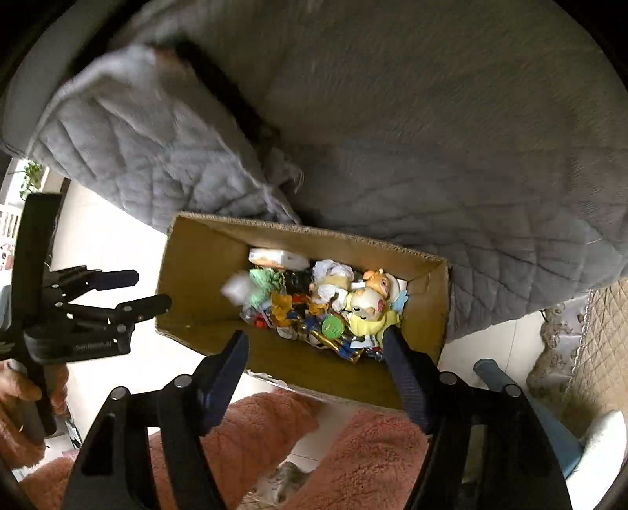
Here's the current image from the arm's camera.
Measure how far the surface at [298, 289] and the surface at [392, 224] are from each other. About 32.6 centimetres.
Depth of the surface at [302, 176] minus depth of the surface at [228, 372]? About 7.4 centimetres.
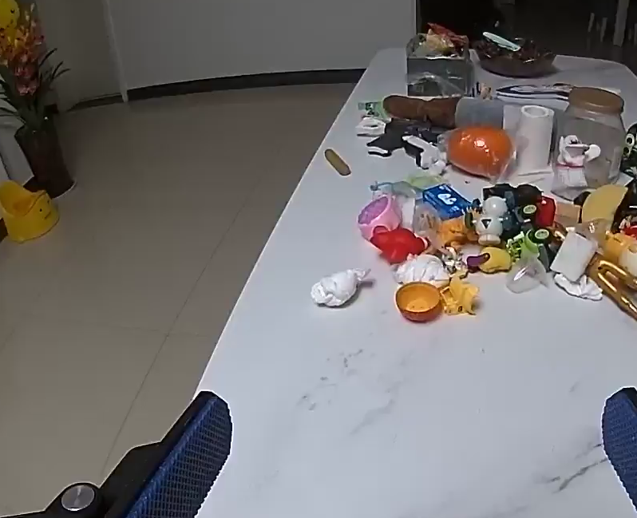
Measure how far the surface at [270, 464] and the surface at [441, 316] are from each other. About 25.6 centimetres.
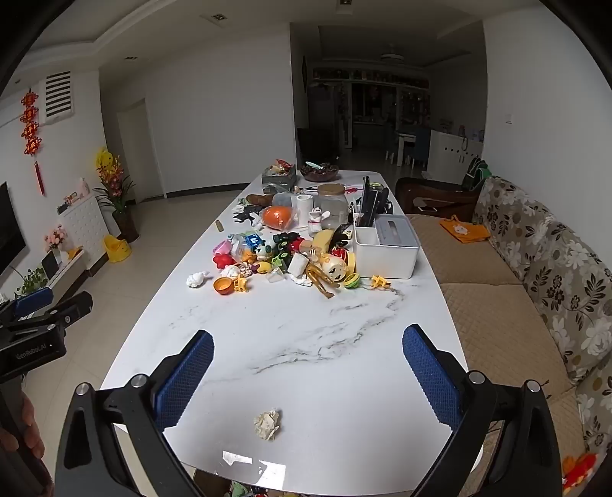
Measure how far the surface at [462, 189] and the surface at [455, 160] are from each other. About 168.8 centimetres.
